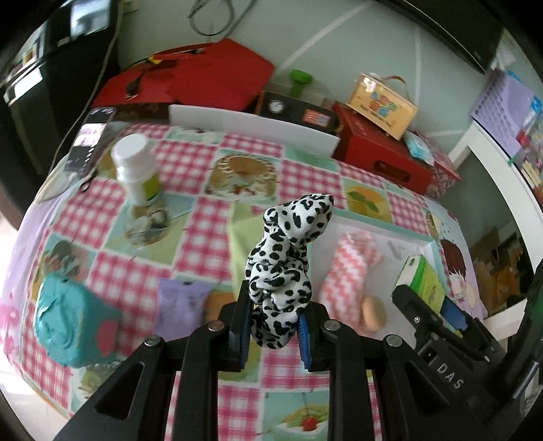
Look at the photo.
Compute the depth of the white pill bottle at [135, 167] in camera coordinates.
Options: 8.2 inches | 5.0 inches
8.2 inches
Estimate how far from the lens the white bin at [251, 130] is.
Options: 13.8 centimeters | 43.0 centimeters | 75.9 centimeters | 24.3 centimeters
43.0 centimeters
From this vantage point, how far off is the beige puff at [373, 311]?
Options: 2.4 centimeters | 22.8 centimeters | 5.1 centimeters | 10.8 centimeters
22.8 centimeters
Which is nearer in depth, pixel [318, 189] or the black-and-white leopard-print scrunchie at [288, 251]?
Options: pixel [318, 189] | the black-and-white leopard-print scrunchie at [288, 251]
the black-and-white leopard-print scrunchie at [288, 251]
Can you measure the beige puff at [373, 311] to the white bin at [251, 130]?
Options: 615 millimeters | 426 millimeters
426 millimeters
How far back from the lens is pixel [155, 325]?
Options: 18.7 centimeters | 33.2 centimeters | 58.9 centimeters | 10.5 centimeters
18.7 centimeters
